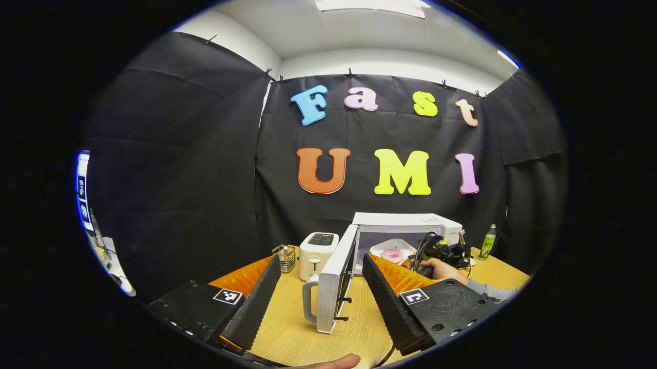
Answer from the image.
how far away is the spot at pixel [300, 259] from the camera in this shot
0.493 m.
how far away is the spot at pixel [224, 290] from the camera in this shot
0.064 m.
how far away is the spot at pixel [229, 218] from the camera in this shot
0.817 m.
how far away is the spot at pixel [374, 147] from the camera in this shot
0.934 m.
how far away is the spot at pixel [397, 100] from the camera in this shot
0.916 m.
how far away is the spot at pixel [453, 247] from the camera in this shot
0.289 m.
